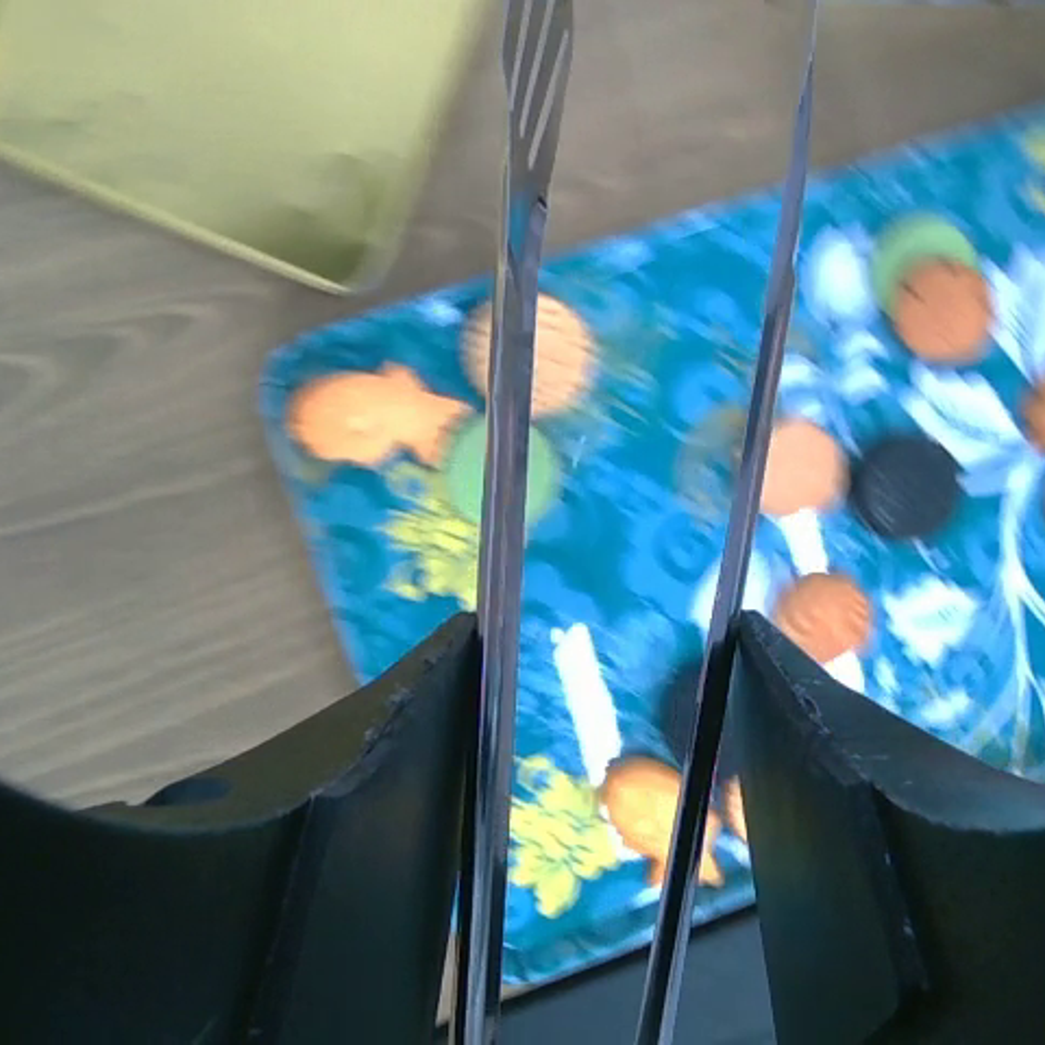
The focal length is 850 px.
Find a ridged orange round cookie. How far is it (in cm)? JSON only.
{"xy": [821, 610], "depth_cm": 34.5}
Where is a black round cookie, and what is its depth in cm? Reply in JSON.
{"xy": [904, 495], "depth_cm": 35.0}
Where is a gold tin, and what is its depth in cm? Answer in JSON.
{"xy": [266, 129], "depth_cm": 32.3}
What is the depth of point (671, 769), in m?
0.342
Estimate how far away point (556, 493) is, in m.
0.339
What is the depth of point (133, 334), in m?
0.320
